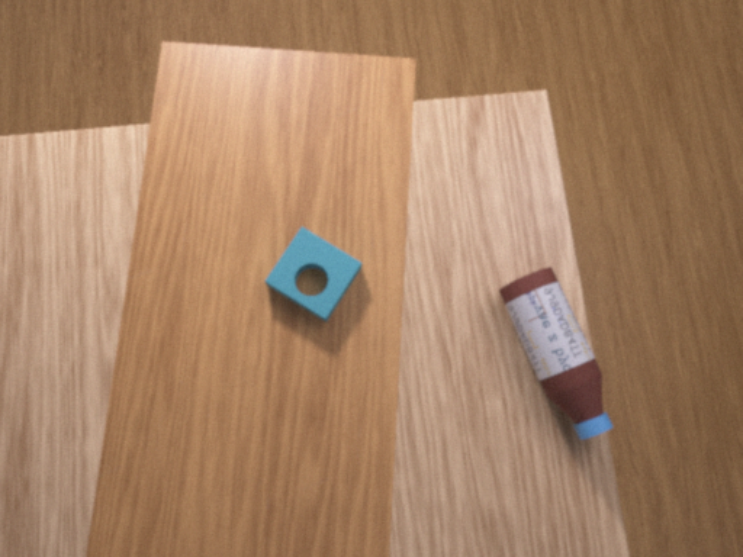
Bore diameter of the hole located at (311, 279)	3.1 centimeters
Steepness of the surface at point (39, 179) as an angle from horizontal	0 degrees
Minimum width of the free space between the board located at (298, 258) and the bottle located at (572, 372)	12.7 centimeters
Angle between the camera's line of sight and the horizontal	77 degrees
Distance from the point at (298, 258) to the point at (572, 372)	26.0 centimeters
